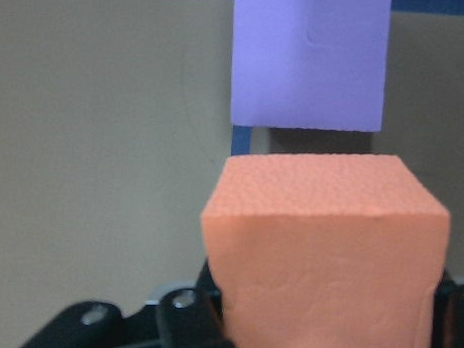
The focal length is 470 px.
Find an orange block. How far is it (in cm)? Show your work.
Position in the image: (326, 245)
Endpoints: (210, 268), (443, 268)
Span in pixels = 443 - 210 = 233 px
Physical span ≈ 5.5 cm
Depth = focal length × physical span / span in pixels = 470 × 5.5 / 233 = 11.1 cm
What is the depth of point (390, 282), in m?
0.116
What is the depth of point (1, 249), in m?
0.267
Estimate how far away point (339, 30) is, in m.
0.177
